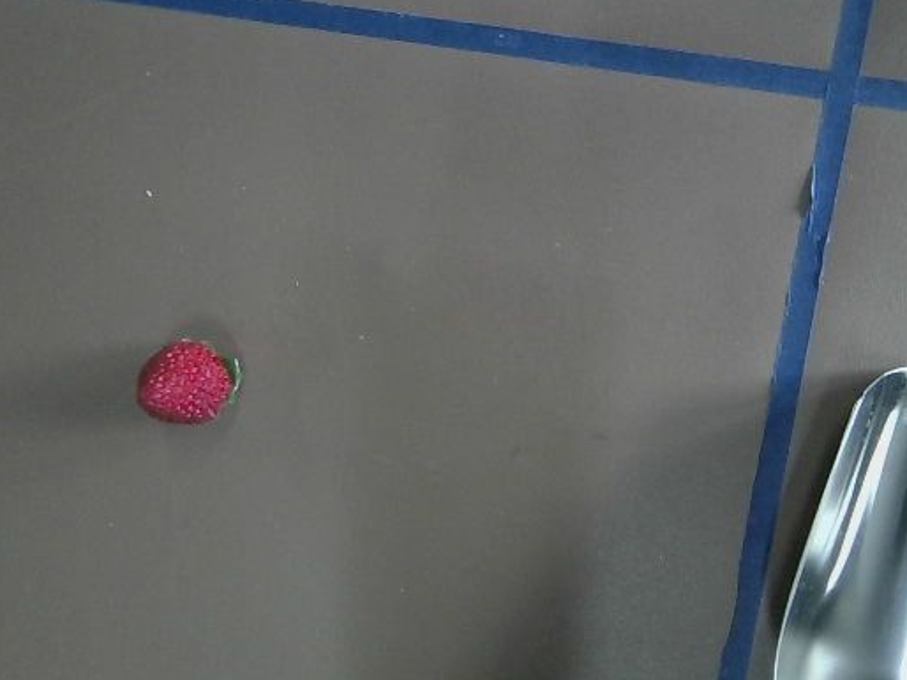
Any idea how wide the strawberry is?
3.0 cm

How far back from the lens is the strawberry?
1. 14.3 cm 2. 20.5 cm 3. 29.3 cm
3.

